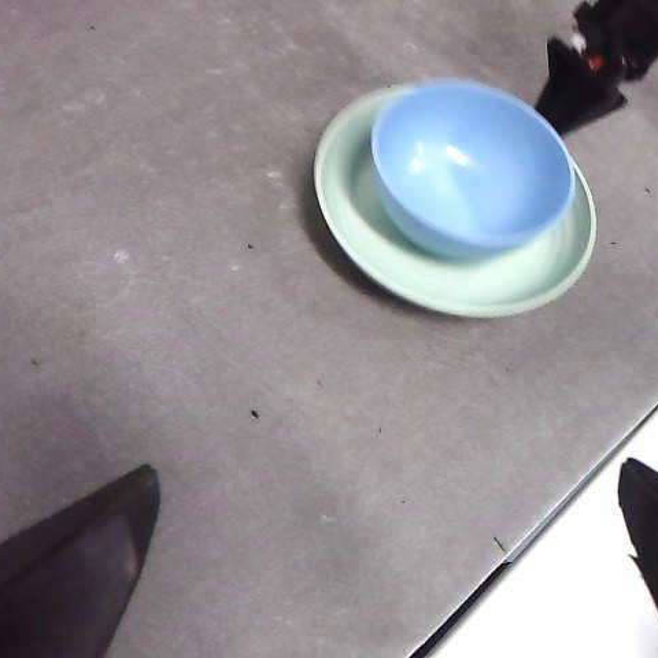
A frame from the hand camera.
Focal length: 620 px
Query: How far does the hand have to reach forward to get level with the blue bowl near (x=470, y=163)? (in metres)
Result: 0.385 metres.
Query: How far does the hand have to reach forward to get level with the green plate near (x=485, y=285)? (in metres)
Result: 0.319 metres.
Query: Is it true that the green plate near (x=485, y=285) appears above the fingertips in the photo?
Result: Yes.
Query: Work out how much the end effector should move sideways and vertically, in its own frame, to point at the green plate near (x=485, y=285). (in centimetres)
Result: 6.6 centimetres to the right / 5.4 centimetres down.
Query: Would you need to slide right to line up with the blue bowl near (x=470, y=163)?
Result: Yes.
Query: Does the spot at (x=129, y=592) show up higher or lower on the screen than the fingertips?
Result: Lower.
